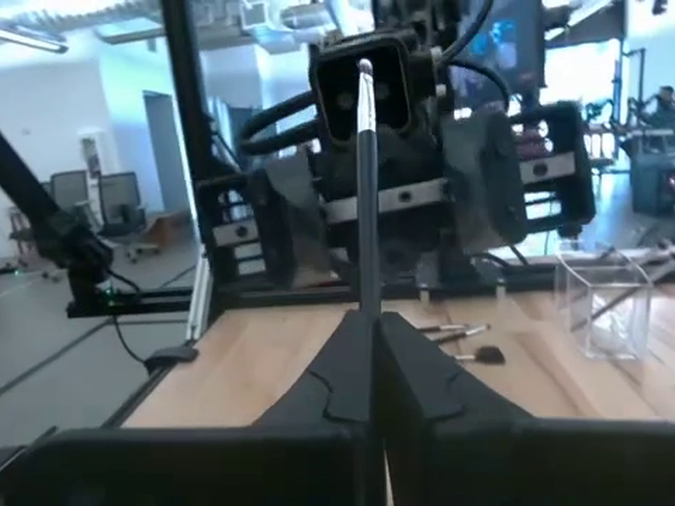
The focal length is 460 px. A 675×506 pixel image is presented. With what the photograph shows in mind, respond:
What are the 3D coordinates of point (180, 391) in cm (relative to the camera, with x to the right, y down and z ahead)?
(-16.6, 14.6, 47.7)

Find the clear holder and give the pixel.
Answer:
[605, 309]

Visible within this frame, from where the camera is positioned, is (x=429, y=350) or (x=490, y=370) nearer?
(x=429, y=350)

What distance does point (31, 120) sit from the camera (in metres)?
4.501

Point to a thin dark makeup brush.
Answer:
(364,197)

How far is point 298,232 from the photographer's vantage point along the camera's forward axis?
204 mm

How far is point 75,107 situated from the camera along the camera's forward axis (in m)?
4.575

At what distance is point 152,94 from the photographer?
16.025ft

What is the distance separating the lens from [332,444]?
3.5 centimetres

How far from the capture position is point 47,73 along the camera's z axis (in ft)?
14.628

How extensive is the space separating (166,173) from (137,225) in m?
0.949

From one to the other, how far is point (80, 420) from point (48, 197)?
1628 millimetres

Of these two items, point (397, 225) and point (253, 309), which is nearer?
point (397, 225)

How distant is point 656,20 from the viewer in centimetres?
398.7

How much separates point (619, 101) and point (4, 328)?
5321mm

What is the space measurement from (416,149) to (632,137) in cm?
470.8

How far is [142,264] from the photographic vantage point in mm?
4077

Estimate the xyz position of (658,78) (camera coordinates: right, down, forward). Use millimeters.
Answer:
(2769, -1510, 3991)

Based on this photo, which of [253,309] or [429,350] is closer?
[429,350]
